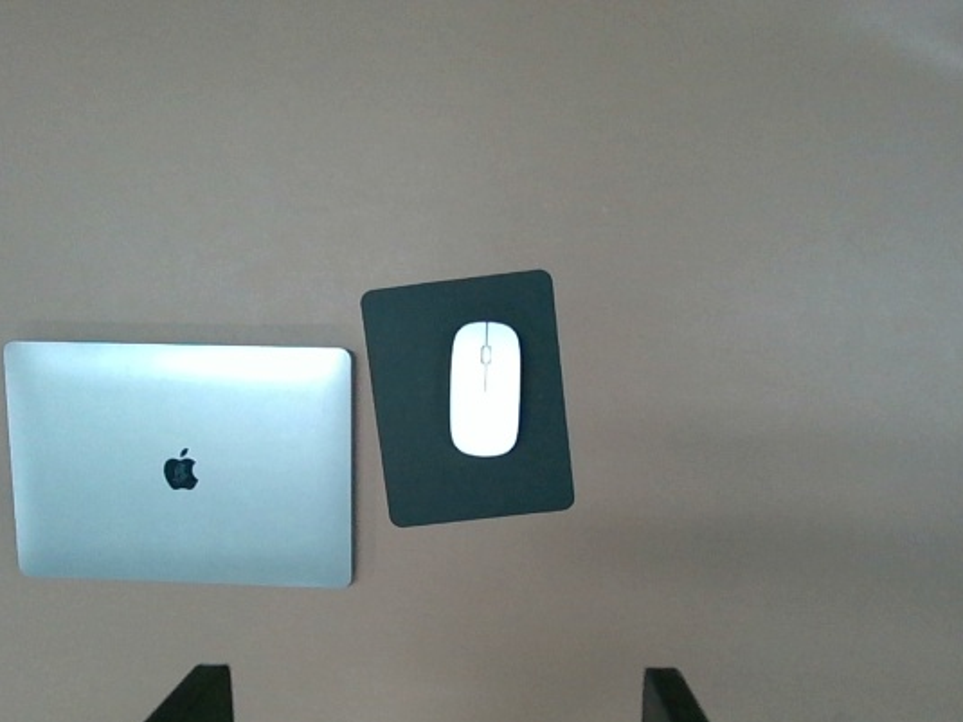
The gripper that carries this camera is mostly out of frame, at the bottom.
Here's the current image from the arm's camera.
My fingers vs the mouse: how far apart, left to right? right 1.3 centimeters
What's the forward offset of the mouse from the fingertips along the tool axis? 42.7 centimeters
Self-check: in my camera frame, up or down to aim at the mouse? up
